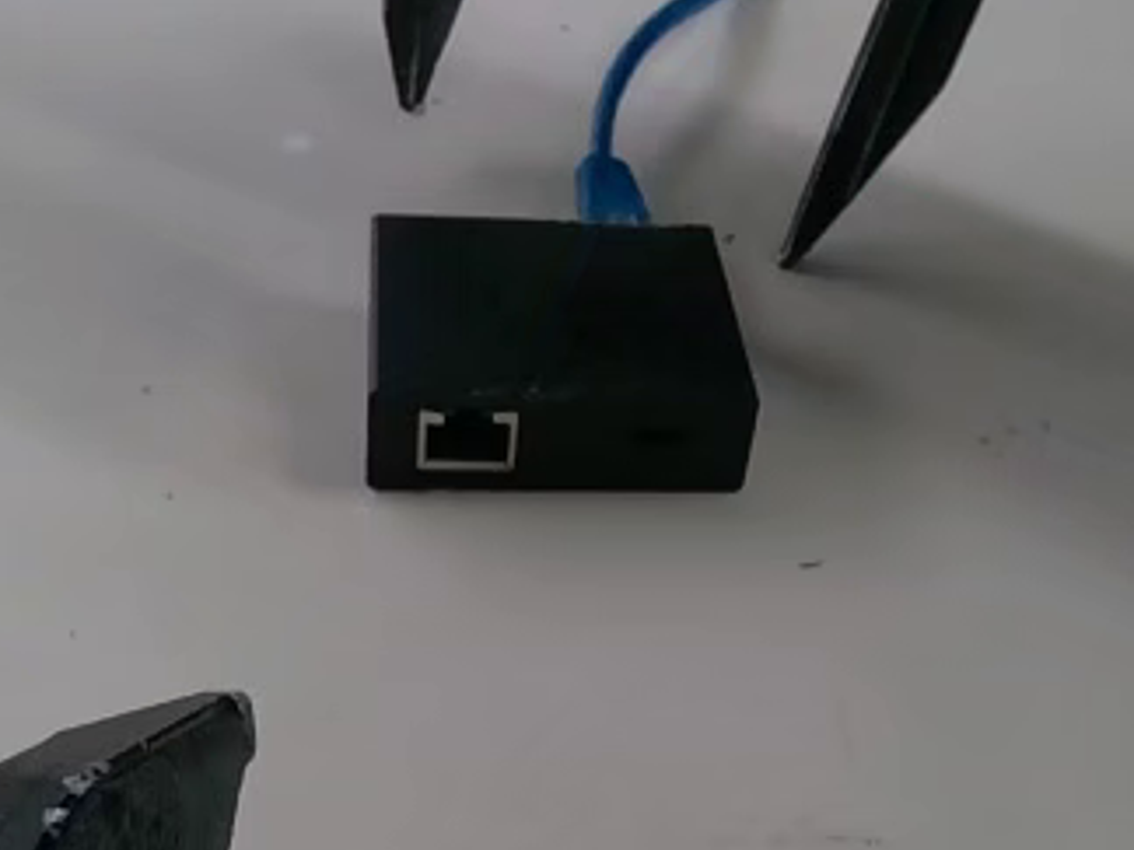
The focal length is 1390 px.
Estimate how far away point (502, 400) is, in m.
0.193
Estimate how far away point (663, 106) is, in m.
0.267
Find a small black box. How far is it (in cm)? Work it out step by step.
Location: (544, 355)
Endpoints: (373, 352), (747, 357)
Size in the image = √((747 - 373)² + (357 - 352)²) = 374 px
Real size ≈ 5.4 cm
Depth = focal length · real size / size in the image = 1390 · 5.4 / 374 = 20.1 cm
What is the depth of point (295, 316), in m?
0.218
